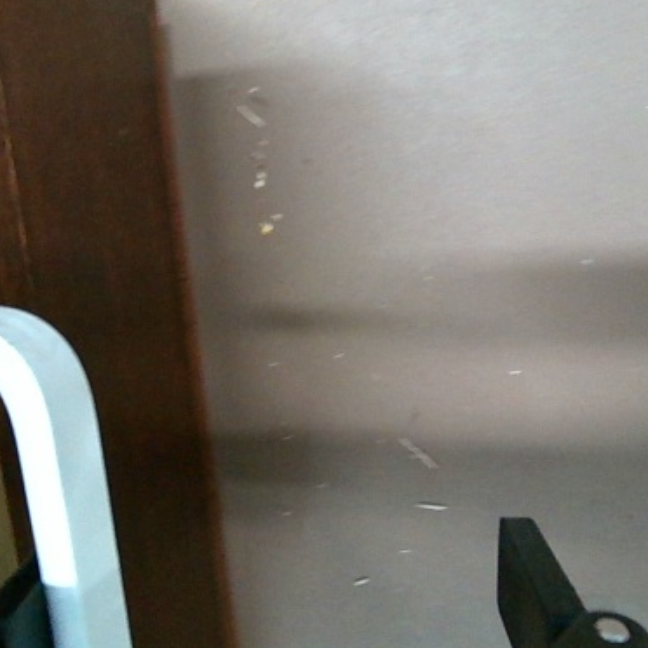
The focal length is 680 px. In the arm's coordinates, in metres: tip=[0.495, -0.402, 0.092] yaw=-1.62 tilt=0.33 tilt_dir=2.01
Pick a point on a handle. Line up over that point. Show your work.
Handle: at (60, 472)
Spot straight below the gripper: (392, 388)
Gap right in the image ~ -0.027 m
Gap up in the image ~ 0.040 m (as if seen from straight overhead; perspective puts the point's pixel below the landing spot)
Image right, in the arm's axes = (cos(yaw), sin(yaw)) = (cos(-1.62), sin(-1.62)) = (-0.049, -0.999)
Image up, in the arm's axes = (-sin(yaw), cos(yaw)) = (0.999, -0.049)
Move = gap right * image right + gap up * image up = -0.027 * (-0.049, -0.999) + 0.040 * (0.999, -0.049) = (0.041, 0.025) m
Target = tip + move = (0.495, -0.402) + (0.041, 0.025) = (0.536, -0.377) m
Distance to move = sqrt(0.041**2 + 0.025**2) = 0.048 m
Lined up before moving (within 0.02 m)? 0.048 >= 0.02, so no
